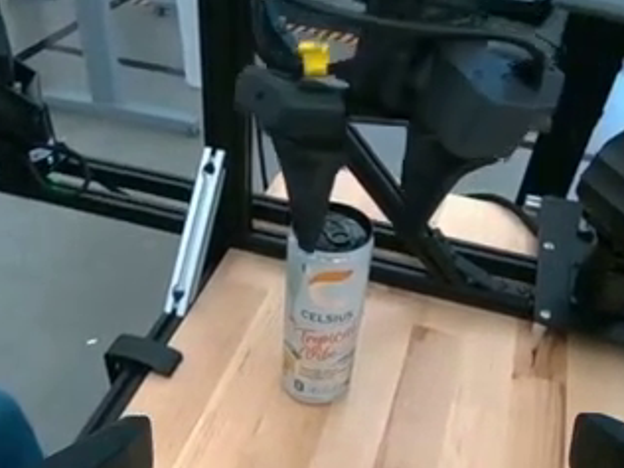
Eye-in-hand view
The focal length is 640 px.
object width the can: 0.055 m
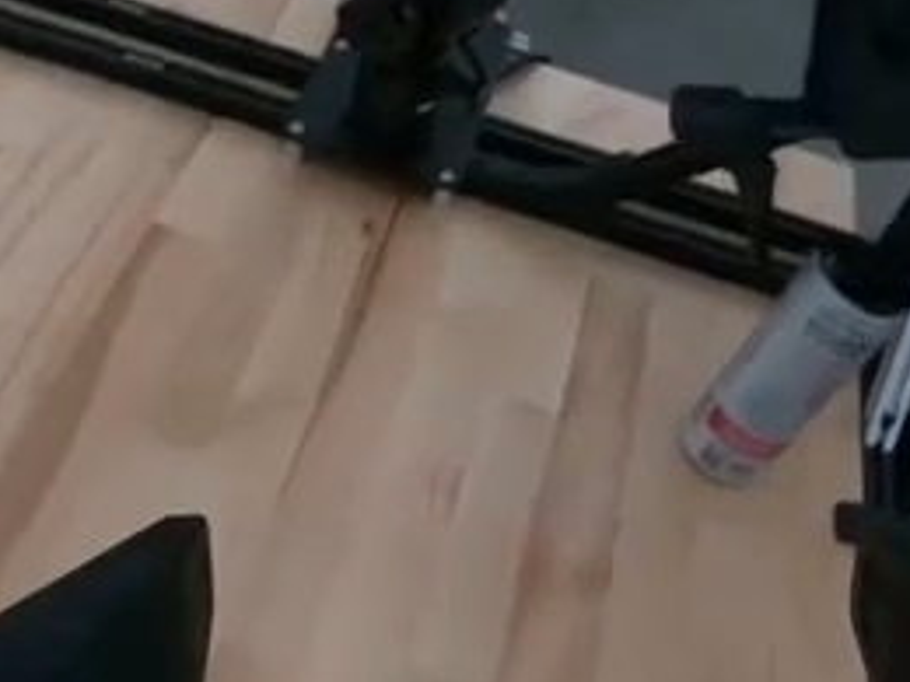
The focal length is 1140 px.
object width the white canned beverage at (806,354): 0.052 m
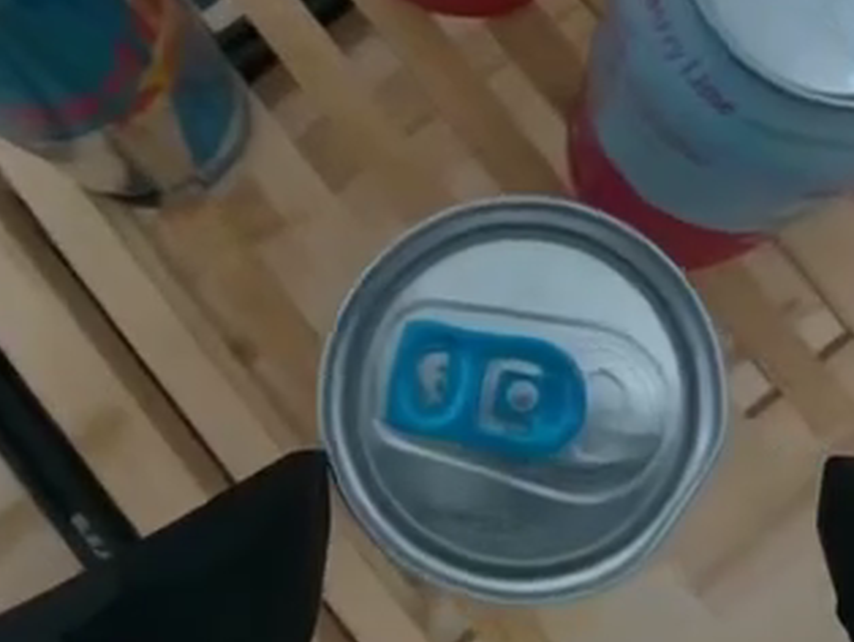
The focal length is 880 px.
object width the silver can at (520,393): 0.051 m
